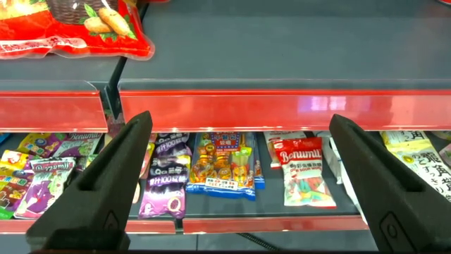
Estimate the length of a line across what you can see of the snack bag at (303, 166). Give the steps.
Real span ≈ 16.7 cm
Opposite edges: (298, 139), (310, 205)
Span in the image = sqrt((310 - 298)^2 + (205 - 139)^2) = 67 px
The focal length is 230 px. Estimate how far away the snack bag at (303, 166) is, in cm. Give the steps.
Depth = focal length * real span / span in the image = 230 * 16.7 / 67 = 57.3 cm
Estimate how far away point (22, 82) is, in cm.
19.9
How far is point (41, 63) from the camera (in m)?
0.215
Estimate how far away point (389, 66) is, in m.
0.219
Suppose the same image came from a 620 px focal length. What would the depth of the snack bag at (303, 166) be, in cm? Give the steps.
Depth = focal length * real span / span in the image = 620 * 16.7 / 67 = 154.5 cm
